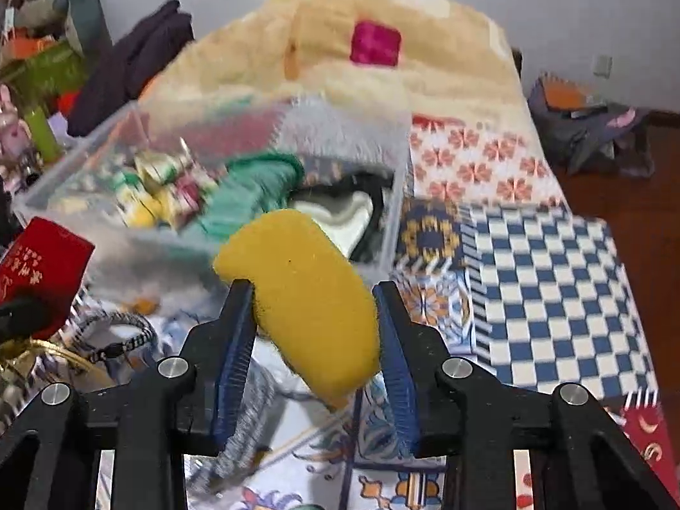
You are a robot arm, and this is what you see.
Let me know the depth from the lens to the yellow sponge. 117 millimetres
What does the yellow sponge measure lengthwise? 62 millimetres
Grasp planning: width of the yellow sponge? 33 millimetres
